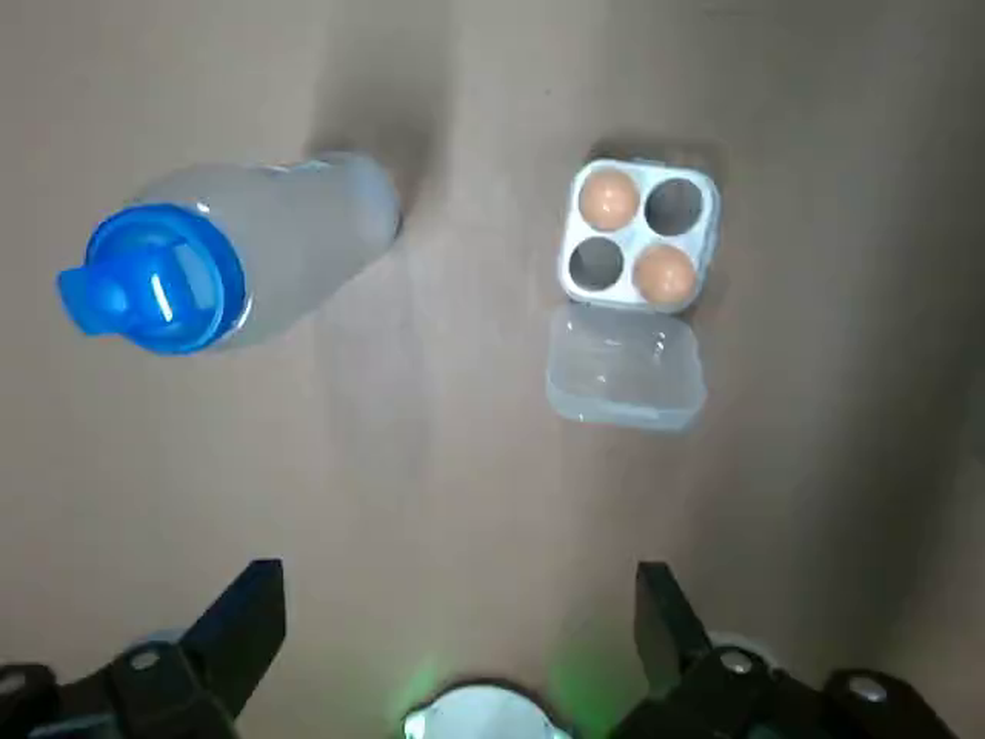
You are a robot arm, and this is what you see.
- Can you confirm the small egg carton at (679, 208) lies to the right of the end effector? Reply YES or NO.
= YES
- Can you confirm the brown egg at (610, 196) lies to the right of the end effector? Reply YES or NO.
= YES
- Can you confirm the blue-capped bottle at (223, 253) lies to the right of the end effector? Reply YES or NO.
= NO
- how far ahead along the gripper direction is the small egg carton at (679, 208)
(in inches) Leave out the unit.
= 11.4
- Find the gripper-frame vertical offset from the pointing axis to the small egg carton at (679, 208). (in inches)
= 5.4 up
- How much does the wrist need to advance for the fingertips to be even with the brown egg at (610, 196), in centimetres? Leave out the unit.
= 27.3
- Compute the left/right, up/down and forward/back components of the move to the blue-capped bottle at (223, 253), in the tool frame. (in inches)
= 4.1 left / 3.5 up / 3.9 forward
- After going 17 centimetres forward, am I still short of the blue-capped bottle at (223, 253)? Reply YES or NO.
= NO
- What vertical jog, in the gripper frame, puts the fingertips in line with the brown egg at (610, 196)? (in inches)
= 5.6 up
